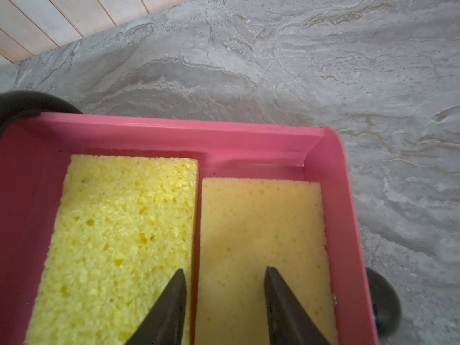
**Question:** To put the yellow sponge seen at [120, 247] at the image centre by turning the camera, should the camera turn right or left?
**Answer:** left

**Question:** If you guide a person facing the camera toward the pink plastic drawer tray seen at [7, 231] by clock directions, with 12 straight ahead, is it closer to 3 o'clock or 9 o'clock?
**Answer:** 3 o'clock

